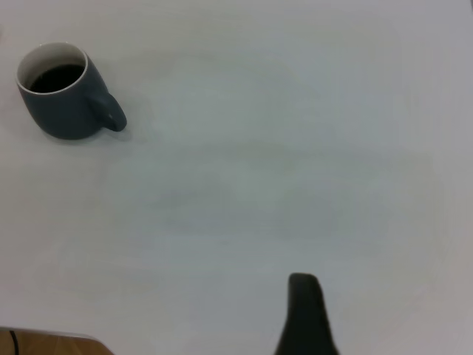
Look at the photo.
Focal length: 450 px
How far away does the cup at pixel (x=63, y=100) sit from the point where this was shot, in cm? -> ~50.3 cm
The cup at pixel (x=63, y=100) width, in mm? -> ~95 mm
